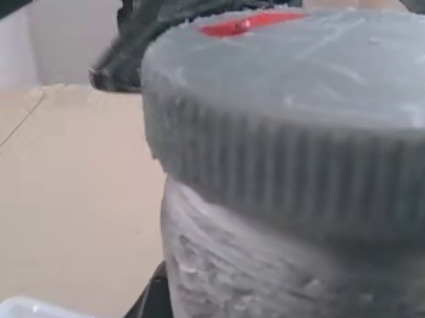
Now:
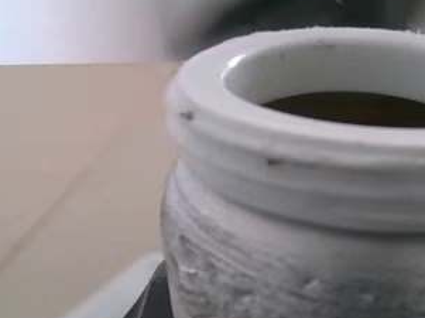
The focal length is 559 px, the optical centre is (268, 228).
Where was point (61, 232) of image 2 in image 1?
out of view
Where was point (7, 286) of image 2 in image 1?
out of view
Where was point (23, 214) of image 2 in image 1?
out of view
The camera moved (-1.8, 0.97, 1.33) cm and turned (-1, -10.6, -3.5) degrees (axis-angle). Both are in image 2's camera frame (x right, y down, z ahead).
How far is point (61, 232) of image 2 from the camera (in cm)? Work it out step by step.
Same point in image 1: out of view, so can't triangulate
Estimated depth ~ 38.0 cm
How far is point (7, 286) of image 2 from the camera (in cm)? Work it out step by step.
Same point in image 1: out of view, so can't triangulate
Estimated depth ~ 33.1 cm
